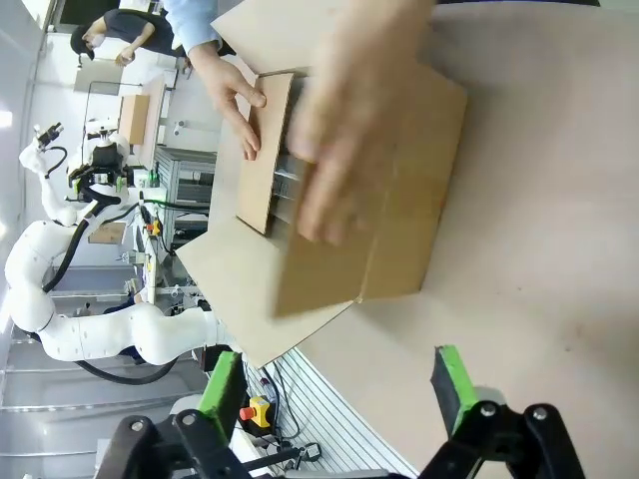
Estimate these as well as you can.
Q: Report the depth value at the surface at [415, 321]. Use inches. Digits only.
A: 16.9
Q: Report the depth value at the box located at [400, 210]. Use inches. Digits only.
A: 13.9
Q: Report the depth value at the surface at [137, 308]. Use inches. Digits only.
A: 32.4
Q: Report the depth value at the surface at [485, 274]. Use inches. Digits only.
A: 13.9
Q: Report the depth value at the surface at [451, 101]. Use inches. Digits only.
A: 13.6
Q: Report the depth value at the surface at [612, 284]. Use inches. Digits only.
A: 9.5
